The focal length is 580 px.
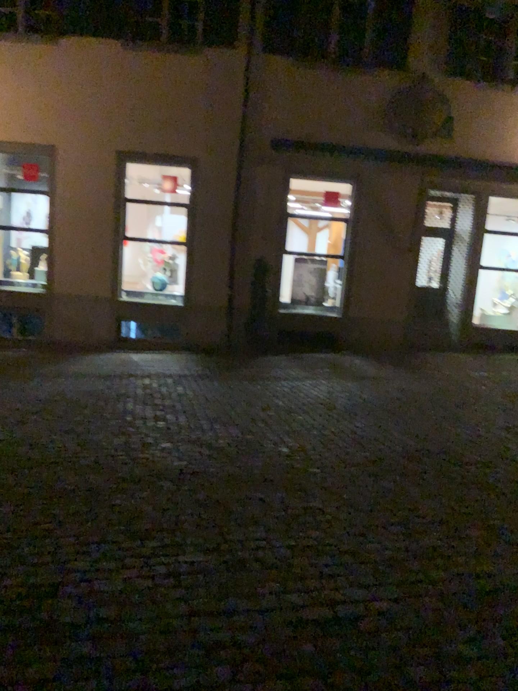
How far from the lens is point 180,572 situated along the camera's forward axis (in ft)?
10.2

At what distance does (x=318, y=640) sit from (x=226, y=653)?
416 mm

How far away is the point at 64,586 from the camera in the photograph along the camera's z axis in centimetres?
293

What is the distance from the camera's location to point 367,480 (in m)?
4.67

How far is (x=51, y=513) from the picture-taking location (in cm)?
386

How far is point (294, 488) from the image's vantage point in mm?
4465

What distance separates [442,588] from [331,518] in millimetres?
1013

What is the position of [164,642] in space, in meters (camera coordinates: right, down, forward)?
(-0.40, 1.31, 2.49)

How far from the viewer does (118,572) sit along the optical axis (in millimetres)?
3082

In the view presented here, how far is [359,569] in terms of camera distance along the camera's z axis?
10.5 feet

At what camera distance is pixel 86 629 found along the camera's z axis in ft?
8.46

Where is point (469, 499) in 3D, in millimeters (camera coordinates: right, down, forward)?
(1576, 1203, 4309)

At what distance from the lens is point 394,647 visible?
2.50 metres

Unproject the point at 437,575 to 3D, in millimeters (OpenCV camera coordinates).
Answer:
(972, 1286, 3139)
